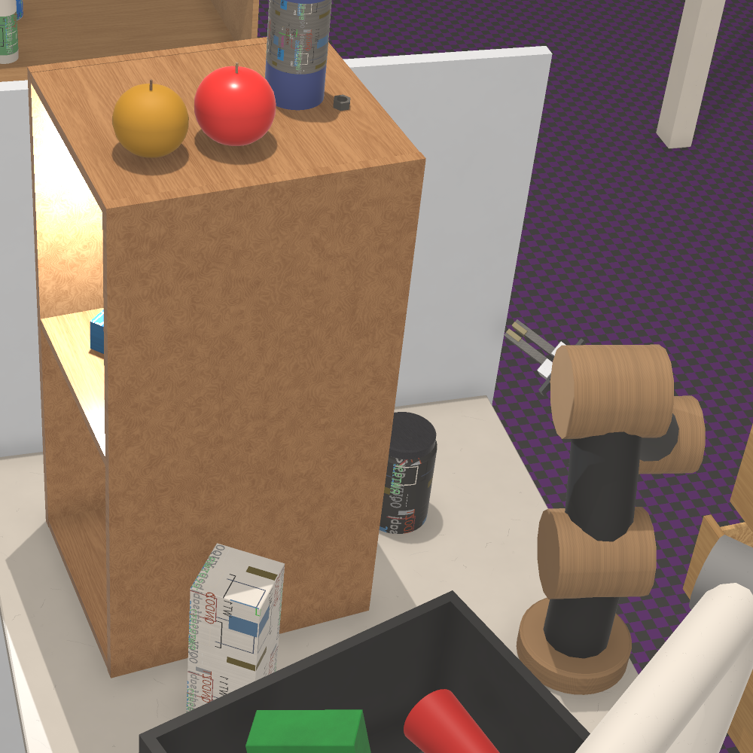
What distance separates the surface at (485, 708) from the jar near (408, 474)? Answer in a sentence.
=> The 3D distance between the surface at (485, 708) and the jar near (408, 474) comes to 0.35 m.
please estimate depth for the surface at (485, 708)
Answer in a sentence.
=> The distance from the camera to the surface at (485, 708) is 1.83 m.
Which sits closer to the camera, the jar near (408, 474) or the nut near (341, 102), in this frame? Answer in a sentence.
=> Between the jar near (408, 474) and the nut near (341, 102), the one more in the foreground is the nut.
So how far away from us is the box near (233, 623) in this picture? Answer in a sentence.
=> Measured from the camera, the box near (233, 623) is 1.77 m away.
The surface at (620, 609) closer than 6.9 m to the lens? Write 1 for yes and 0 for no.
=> 1
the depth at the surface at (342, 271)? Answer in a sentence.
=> The surface at (342, 271) is at a depth of 1.68 m.
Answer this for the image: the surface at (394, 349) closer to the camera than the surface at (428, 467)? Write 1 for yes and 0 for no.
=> 1
